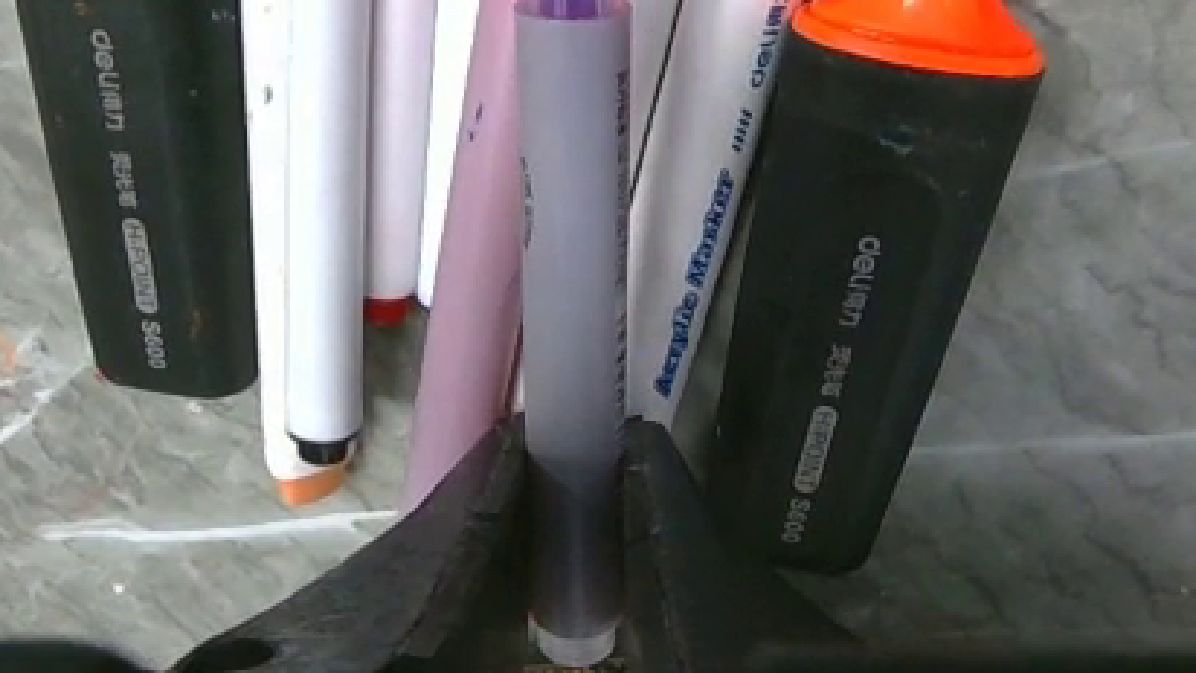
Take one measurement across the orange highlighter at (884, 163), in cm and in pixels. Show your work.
Physical span ≈ 2.7 cm
Edges: (770, 123), (997, 204)
Span in pixels = √((997 - 770)² + (204 - 123)²) = 241 px
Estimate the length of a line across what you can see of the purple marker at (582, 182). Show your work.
Physical span ≈ 1.0 cm
Edges: (523, 182), (625, 182)
Span in pixels = 625 - 523 = 102 px
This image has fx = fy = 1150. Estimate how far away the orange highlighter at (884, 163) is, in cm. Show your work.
Distance = focal length · physical span / span in pixels = 1150 · 2.7 / 241 = 12.9 cm
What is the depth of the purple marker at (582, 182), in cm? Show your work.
Distance = focal length · physical span / span in pixels = 1150 · 1.0 / 102 = 11.3 cm
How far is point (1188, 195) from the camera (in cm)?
13.6
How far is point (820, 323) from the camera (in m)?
0.135
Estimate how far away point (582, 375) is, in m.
0.124
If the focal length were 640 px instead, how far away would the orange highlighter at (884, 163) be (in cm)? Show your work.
Distance = focal length · physical span / span in pixels = 640 · 2.7 / 241 = 7.2 cm
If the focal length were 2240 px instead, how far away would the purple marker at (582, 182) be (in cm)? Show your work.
Distance = focal length · physical span / span in pixels = 2240 · 1.0 / 102 = 22.0 cm
